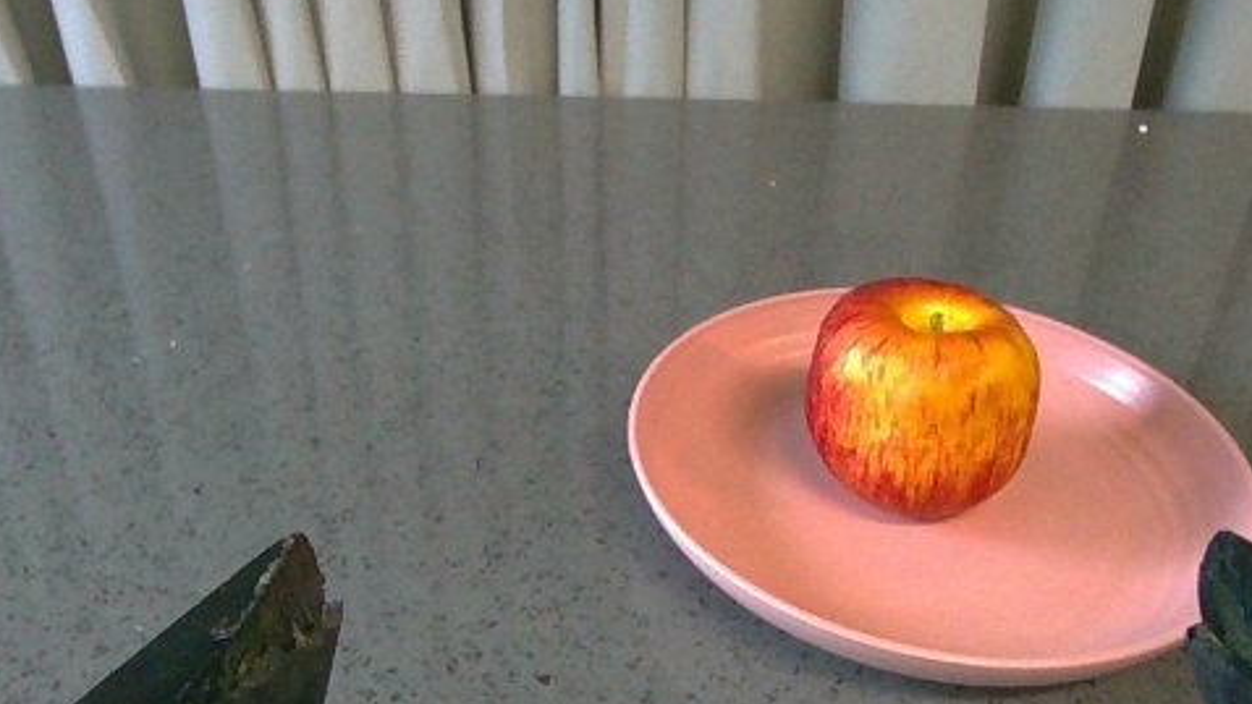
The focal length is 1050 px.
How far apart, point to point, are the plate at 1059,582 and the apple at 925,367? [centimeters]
7.8 centimeters.

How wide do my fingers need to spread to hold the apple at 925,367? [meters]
0.067 meters.

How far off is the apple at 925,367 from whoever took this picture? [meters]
0.302 meters.

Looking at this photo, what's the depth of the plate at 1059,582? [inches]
12.3 inches.

